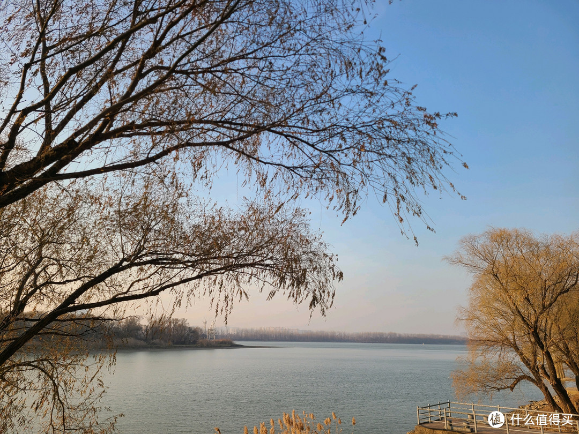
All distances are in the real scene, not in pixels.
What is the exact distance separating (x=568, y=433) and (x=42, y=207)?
2231 centimetres

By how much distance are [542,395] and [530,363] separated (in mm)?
27481

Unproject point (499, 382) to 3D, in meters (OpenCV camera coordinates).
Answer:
(12.28, 9.68, 23.08)

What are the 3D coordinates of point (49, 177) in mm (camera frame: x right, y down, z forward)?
(-1820, -299, 2992)

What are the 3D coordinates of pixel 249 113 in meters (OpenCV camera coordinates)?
(-0.32, -0.84, 3.20)

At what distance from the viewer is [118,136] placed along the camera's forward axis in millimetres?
3254

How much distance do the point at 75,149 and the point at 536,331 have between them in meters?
22.2

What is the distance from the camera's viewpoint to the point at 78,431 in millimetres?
5109

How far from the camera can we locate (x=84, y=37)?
3.25 m

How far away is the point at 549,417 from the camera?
1886 centimetres

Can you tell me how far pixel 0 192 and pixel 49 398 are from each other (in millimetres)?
3742

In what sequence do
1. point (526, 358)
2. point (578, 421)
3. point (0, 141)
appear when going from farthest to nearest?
point (526, 358)
point (578, 421)
point (0, 141)

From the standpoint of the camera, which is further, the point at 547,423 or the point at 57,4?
the point at 547,423

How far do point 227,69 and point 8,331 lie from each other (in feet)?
11.6

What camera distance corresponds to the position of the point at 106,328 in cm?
460

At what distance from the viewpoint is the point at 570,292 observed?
20547 millimetres

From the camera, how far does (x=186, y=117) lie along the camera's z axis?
9.98 feet

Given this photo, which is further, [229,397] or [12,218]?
[229,397]

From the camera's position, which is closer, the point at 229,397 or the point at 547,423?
the point at 547,423

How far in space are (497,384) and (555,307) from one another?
18.3 ft

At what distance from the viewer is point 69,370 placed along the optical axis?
16.1 ft

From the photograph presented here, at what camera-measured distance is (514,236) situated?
72.2 feet

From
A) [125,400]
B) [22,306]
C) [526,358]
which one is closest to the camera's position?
[22,306]
